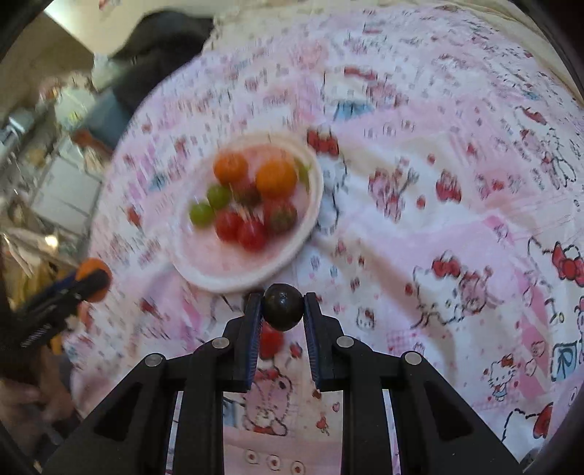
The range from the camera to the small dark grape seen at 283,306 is 11.4 cm.
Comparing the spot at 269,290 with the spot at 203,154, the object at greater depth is the spot at 203,154.
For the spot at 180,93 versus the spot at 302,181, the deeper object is the spot at 180,93.
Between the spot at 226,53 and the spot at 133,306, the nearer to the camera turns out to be the spot at 133,306.
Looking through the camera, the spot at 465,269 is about 12.1 cm away.
